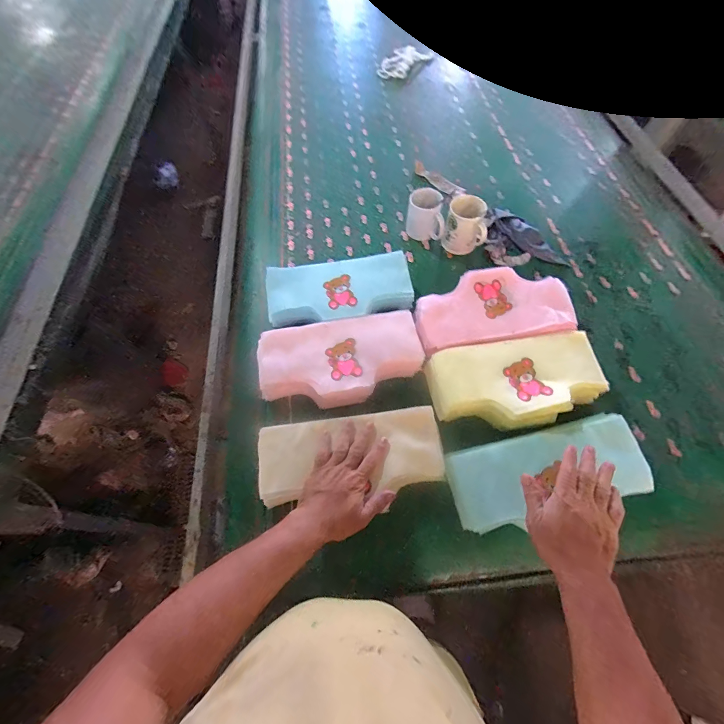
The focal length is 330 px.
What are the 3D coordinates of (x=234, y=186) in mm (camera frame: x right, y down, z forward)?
(-390, -536, 1022)

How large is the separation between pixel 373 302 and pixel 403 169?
1.973 feet

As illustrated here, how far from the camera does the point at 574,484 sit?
47.9 cm

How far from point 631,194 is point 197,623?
1398 millimetres

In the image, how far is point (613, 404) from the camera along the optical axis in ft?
2.26

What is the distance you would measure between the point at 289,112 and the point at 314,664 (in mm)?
1531

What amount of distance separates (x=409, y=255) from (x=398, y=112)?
72.4 centimetres

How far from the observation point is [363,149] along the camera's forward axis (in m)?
1.12

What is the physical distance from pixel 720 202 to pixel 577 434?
1.55 metres

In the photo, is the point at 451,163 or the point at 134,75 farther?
the point at 134,75

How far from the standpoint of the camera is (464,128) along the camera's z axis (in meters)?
1.16

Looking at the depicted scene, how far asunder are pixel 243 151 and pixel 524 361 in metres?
1.13

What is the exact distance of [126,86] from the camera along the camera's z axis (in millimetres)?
1298

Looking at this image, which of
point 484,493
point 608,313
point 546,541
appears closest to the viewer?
point 546,541

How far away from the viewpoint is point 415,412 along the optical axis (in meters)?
0.58

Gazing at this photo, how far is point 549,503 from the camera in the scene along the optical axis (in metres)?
0.47

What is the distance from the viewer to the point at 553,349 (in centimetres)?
64.9

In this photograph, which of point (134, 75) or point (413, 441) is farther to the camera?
point (134, 75)

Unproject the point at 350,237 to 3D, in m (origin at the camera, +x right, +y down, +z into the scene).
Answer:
(-0.032, -0.344, 0.920)

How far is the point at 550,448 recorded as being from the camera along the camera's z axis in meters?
0.55

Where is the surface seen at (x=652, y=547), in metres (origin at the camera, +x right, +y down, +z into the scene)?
(0.504, 0.321, 0.579)

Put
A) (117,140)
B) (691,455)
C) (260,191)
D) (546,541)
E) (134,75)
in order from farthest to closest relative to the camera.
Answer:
1. (134,75)
2. (117,140)
3. (260,191)
4. (691,455)
5. (546,541)

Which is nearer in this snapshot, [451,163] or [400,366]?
[400,366]
